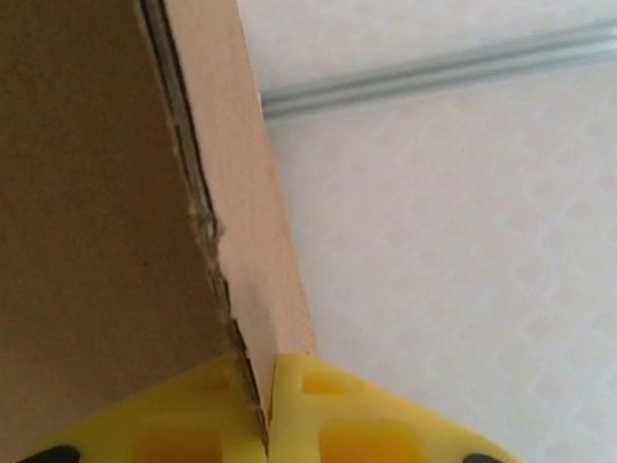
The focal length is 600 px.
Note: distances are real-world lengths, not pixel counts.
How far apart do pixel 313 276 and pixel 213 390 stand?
0.713 meters

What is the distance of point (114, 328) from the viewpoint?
0.119 metres

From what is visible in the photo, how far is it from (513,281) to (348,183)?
241mm

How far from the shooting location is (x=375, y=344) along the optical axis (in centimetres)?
75.3

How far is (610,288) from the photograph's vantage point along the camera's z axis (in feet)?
2.321

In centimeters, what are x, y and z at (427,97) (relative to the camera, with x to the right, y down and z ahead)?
(16.1, -18.3, 81.9)

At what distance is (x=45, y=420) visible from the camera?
0.134 meters

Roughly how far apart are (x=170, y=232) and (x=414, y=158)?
0.723 m

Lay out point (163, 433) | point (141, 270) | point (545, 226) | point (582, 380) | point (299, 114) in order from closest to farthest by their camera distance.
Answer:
point (163, 433) < point (141, 270) < point (582, 380) < point (545, 226) < point (299, 114)

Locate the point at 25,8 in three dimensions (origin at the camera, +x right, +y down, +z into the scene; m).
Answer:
(-0.042, -0.033, 0.083)

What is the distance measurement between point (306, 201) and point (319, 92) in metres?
0.156

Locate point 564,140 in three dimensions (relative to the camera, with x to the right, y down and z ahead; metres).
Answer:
(0.317, -0.114, 0.760)

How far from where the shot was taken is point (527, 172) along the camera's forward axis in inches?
30.01

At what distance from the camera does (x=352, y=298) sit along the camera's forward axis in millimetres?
773

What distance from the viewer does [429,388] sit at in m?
0.727

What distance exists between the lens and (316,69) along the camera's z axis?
2.637 ft

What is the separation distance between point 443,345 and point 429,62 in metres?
0.368

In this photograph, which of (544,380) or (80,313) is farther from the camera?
(544,380)

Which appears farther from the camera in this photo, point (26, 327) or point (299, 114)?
point (299, 114)

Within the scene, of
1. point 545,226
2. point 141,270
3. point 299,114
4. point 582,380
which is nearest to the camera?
point 141,270

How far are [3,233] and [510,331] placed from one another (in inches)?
27.16

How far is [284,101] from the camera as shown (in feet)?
2.783

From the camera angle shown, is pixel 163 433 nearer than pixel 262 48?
Yes
